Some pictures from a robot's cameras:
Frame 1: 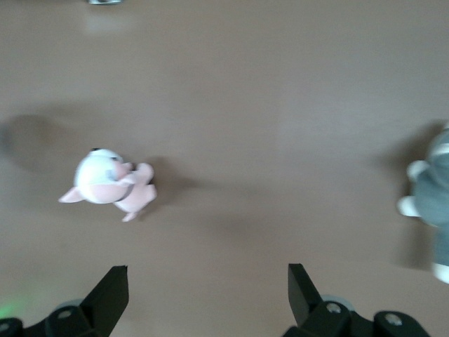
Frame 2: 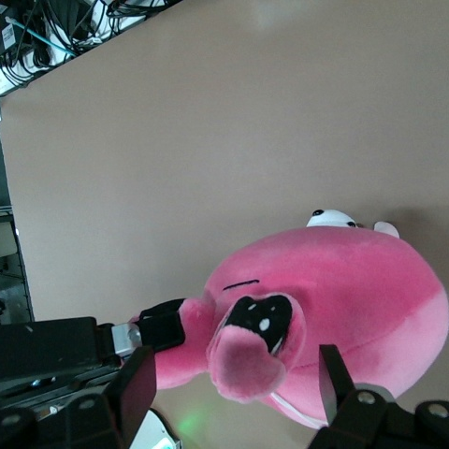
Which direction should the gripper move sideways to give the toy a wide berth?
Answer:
left
